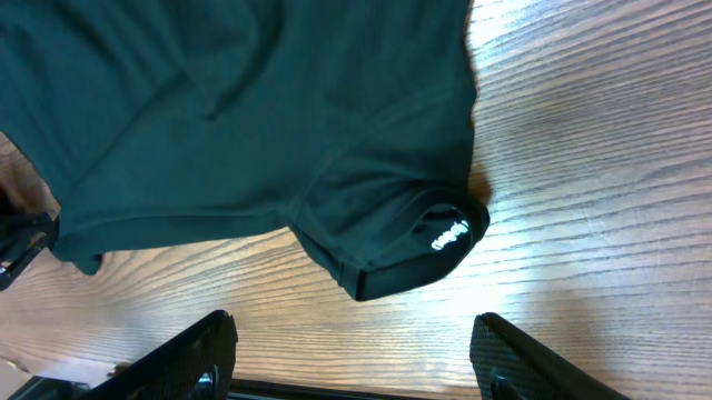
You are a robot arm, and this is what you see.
Getting the TCP in line with the fabric at (214,118) takes 11.0 cm left and 1.1 cm up.
With respect to the fingers, the small white logo at (458,228) is located on the right.
